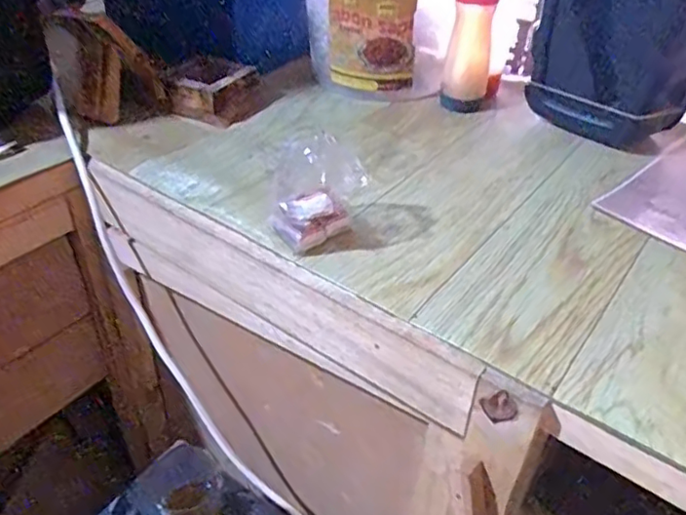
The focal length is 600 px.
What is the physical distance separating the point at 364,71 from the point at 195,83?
0.739 feet

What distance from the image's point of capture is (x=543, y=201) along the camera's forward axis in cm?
64.1

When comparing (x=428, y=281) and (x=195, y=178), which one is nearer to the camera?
(x=428, y=281)

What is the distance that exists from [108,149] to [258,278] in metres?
0.268

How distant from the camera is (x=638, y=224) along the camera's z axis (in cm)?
61.4

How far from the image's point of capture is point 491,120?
79.3 cm

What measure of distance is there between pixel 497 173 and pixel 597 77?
0.176m

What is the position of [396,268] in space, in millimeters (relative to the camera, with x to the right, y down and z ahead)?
(48, 10, 548)

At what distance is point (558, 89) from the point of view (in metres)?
0.734

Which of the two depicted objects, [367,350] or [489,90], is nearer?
[367,350]

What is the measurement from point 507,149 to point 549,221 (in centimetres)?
14.9

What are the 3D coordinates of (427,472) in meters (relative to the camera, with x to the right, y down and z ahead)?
(0.084, 0.215, 0.600)

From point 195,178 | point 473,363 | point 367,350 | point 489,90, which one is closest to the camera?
point 473,363

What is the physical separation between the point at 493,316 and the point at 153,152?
408mm

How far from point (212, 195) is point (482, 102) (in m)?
0.408

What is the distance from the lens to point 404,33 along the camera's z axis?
0.782 metres

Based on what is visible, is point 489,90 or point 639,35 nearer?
point 639,35

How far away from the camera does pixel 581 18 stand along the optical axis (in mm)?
687

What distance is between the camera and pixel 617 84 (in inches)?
27.89

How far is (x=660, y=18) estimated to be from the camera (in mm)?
664

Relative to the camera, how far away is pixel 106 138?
0.697 meters

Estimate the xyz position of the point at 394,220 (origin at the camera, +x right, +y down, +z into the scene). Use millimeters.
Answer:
(52, -37, 608)

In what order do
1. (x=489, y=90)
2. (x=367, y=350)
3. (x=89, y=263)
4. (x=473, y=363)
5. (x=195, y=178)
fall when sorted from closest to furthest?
1. (x=473, y=363)
2. (x=367, y=350)
3. (x=195, y=178)
4. (x=89, y=263)
5. (x=489, y=90)
